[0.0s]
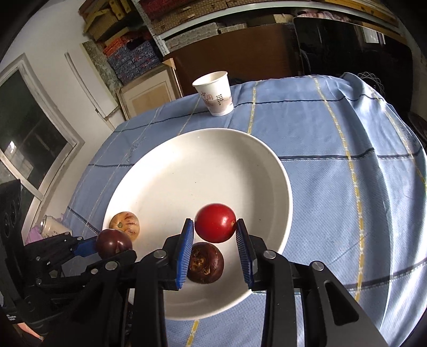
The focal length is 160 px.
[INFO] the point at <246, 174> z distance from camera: 7.9 in.
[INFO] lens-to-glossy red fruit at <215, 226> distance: 4.4 in.
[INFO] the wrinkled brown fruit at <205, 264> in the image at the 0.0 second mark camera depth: 5.2 in.
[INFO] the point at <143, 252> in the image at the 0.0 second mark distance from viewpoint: 7.3 in.
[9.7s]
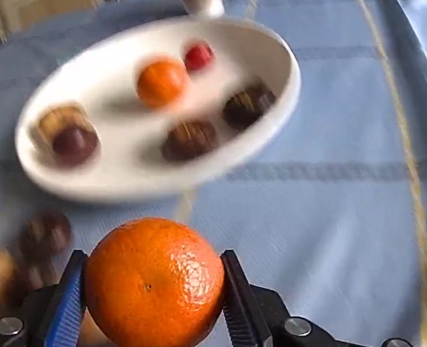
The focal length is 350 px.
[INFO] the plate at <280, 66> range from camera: 11.2 in.
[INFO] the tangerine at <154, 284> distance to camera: 3.7 in.
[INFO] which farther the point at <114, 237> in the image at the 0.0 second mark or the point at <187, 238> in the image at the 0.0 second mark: The point at <114, 237> in the image at the 0.0 second mark.
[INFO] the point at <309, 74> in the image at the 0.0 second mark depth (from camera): 27.9 in.
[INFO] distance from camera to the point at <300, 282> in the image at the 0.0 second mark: 2.4 in.
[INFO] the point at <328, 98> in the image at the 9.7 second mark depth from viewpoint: 11.3 in.
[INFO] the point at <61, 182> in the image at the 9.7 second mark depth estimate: 9.2 in.
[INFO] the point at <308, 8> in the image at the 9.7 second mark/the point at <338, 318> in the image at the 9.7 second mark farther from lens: The point at <308, 8> in the image at the 9.7 second mark.
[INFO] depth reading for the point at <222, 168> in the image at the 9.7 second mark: 8.3 in.
